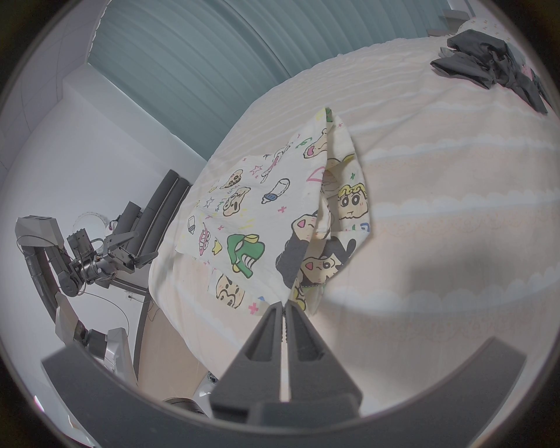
Camera distance of pixel (290,168)? Tell me briefly.
Answer: Approximately 156 mm.
From where this photo was taken, how far away is pixel (401,137)? Tell me briefly.
Answer: Looks like 135 mm.
what is distance of pixel (409,227) to the camera
Tell me briefly.
Answer: Pixel (409,227) sits about 98 mm away.
I wonder if pixel (309,145) is further away from the camera than pixel (241,201). Reply YES or NO.
Answer: NO
Which is the more distant of pixel (373,190) and pixel (386,281)? Tell me briefly.
Answer: It would be pixel (373,190).
How long would a straight line from pixel (290,168) to pixel (373,190) be? Tell me briefly.
Answer: Around 89 mm.
